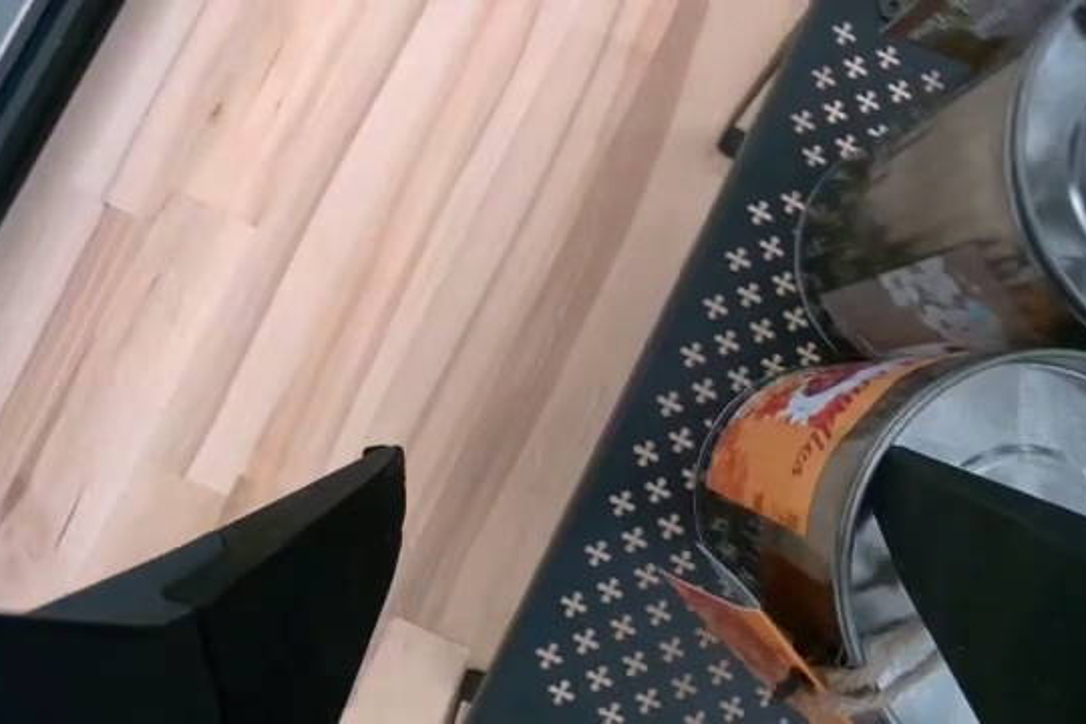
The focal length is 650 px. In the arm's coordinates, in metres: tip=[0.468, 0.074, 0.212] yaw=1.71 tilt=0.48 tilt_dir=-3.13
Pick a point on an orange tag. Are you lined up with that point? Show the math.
Orange tag: at (787, 431)
Spot straight below the gripper: (605, 470)
Gap right in the picture ≈ 0.036 m
Gap up in the picture ≈ 0.009 m
Picture right, in the arm's axes = (cos(yaw), sin(yaw)) = (cos(1.71), sin(1.71)) = (-0.139, 0.990)
Picture up, in the arm's axes = (-sin(yaw), cos(yaw)) = (-0.990, -0.139)
Move = gap right × picture right + gap up × picture up = 0.036 × (-0.139, 0.990) + 0.009 × (-0.990, -0.139) = (-0.014, 0.034) m
New position = tip + move = (0.468, 0.074) + (-0.014, 0.034) = (0.454, 0.108) m
Length of the move = √((-0.014)² + 0.034²) = 0.037 m
Lined up (within 0.02 m)? 0.037 ≥ 0.02, so no
